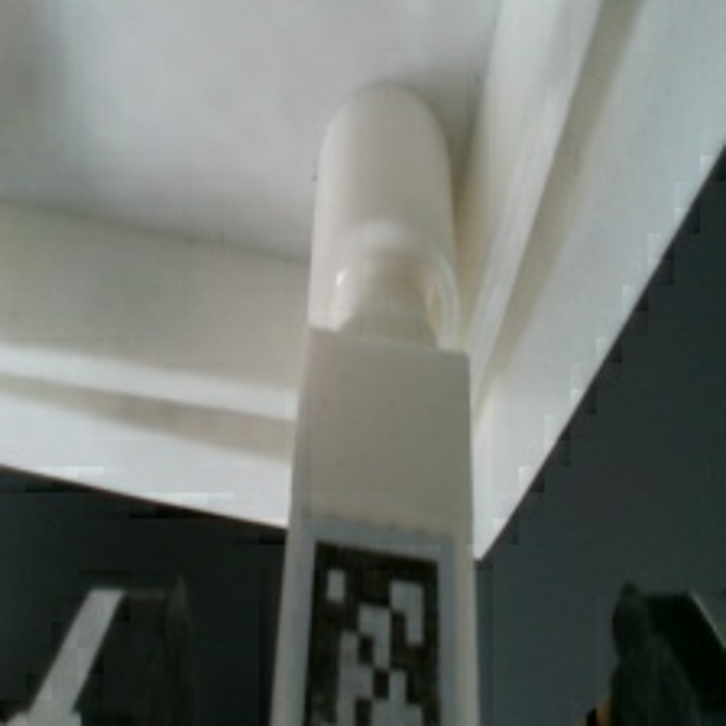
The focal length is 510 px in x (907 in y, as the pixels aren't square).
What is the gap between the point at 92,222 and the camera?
4.96 inches

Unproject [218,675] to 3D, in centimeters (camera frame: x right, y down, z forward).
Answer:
(-8.5, 10.2, 29.2)

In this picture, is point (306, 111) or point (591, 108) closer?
point (591, 108)

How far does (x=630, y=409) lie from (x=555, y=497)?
37 millimetres

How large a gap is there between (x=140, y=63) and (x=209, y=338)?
37mm

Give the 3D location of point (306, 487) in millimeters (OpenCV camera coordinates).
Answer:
(-10, 12, 81)

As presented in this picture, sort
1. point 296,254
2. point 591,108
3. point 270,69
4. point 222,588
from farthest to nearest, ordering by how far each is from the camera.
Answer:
point 222,588, point 296,254, point 270,69, point 591,108

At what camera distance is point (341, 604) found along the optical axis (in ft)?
0.251

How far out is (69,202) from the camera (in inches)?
4.91

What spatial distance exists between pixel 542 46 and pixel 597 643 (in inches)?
8.91

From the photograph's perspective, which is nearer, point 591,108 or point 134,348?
point 591,108

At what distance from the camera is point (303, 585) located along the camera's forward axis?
77mm

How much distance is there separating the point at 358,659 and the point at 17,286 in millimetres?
95

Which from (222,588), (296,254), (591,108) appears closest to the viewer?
(591,108)

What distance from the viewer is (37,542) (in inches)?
8.67

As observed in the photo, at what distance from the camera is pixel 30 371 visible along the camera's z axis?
0.384 feet

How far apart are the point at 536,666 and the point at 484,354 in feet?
0.645

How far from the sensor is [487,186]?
4.26 inches

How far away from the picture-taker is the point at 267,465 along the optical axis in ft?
0.438

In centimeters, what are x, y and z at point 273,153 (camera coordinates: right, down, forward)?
(-2.2, -2.7, 12.0)

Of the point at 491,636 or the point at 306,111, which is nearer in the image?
the point at 306,111

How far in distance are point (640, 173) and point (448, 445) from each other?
4.7 centimetres

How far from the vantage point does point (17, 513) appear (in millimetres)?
209
